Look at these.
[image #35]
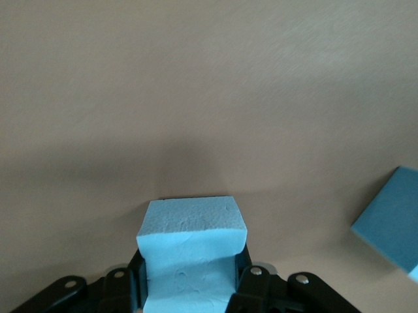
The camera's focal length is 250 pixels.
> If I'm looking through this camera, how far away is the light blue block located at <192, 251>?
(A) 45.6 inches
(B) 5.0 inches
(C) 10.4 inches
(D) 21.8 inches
(B) 5.0 inches
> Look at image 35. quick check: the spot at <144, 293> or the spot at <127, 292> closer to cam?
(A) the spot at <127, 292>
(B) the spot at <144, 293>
(A) the spot at <127, 292>
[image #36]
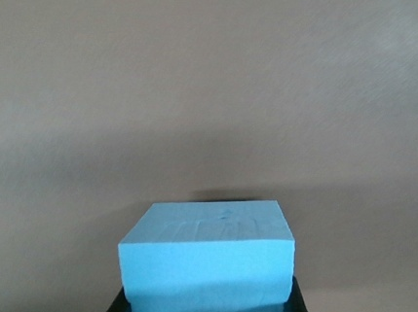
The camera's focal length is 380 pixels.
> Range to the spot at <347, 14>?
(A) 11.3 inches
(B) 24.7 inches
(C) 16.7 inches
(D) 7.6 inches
(D) 7.6 inches
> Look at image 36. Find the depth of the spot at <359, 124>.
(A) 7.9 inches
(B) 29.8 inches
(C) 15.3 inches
(A) 7.9 inches
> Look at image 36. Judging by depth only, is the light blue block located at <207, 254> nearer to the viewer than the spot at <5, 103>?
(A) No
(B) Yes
(B) Yes
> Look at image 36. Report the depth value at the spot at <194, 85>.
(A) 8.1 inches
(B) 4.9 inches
(A) 8.1 inches
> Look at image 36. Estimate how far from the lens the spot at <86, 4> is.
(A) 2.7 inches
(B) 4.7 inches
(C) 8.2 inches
(C) 8.2 inches
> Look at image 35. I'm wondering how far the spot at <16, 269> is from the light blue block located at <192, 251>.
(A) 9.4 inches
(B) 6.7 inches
(B) 6.7 inches
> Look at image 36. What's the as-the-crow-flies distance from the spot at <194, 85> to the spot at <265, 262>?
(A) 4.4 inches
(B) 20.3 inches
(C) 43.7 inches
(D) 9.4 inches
(A) 4.4 inches
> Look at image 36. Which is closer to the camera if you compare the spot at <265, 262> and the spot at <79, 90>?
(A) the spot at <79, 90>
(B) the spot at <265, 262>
(B) the spot at <265, 262>
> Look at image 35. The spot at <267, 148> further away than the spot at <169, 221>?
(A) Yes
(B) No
(A) Yes
